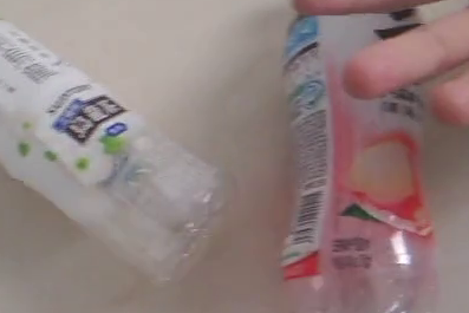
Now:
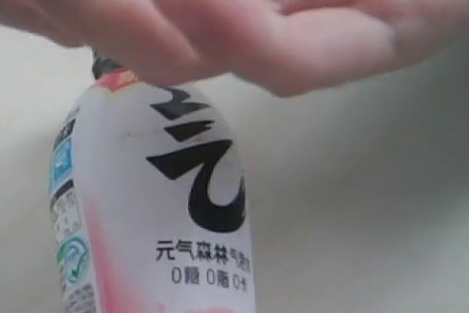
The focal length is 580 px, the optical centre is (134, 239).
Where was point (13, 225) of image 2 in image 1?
[239, 76]
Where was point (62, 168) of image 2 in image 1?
[307, 34]
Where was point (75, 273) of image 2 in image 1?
[311, 103]
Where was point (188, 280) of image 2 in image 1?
[391, 110]
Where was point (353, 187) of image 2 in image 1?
out of view
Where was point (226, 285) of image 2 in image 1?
[411, 116]
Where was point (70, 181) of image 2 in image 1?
[314, 43]
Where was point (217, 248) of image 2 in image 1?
[409, 93]
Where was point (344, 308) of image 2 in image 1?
out of view
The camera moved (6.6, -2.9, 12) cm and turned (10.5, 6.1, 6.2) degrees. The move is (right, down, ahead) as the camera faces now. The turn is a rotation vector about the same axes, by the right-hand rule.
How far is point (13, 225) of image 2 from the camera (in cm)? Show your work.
Same point in image 1: (239, 76)
Lens distortion: small
With the camera's turn undone = (239, 76) rotated by (-10.5, -6.1, -6.2) degrees = (162, 181)
Parallax in x = 162 - 13 = 149 px
Pixels from centre = 162 - 134 = 28 px
Depth = (focal length * move right - pixels from centre * move ahead) / parallax = (580 * 6.6 - 28 * 12) / 149 = (3828 - 336) / 149 = 3492 / 149 = 23.4 cm
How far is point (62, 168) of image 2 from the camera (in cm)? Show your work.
Same point in image 1: (307, 34)
Lens distortion: small
With the camera's turn undone = (307, 34) rotated by (-10.5, -6.1, -6.2) degrees = (219, 138)
Parallax in x = 219 - 62 = 157 px
Pixels from centre = 219 - 134 = 85 px
Depth = (focal length * move right - pixels from centre * move ahead) / parallax = (580 * 6.6 - 85 * 12) / 157 = (3828 - 1020) / 157 = 2808 / 157 = 17.9 cm
